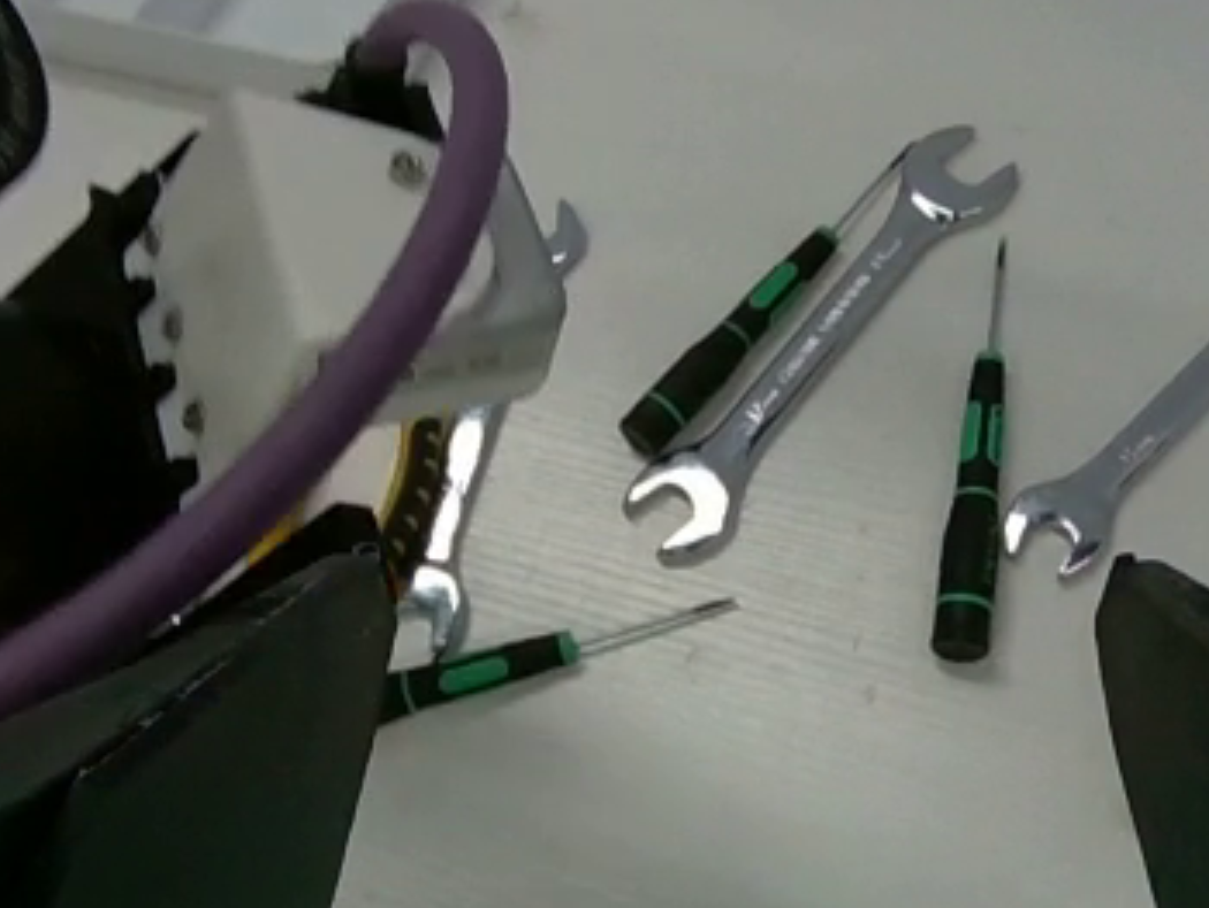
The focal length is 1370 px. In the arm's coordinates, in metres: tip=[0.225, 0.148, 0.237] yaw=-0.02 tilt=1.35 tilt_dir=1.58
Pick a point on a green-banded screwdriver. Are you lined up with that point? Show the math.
Green-banded screwdriver: at (443, 681)
Spot straight below the gripper: (879, 905)
Offset right in the image: about -0.122 m
Offset up in the image: about 0.062 m
Image right, in the arm's axes = (cos(yaw), sin(yaw)) = (cos(-0.02), sin(-0.02)) = (1.000, -0.020)
Image up, in the arm's axes = (-sin(yaw), cos(yaw)) = (0.020, 1.000)
Move = offset right * image right + offset up * image up = -0.122 * (1.000, -0.020) + 0.062 * (0.020, 1.000) = (-0.121, 0.064) m
Goal = tip + move = (0.225, 0.148) + (-0.121, 0.064) = (0.104, 0.212) m
Length of the move = sqrt((-0.121)^2 + 0.064^2) = 0.137 m
Lined up (within 0.02 m)? 0.137 >= 0.02, so no
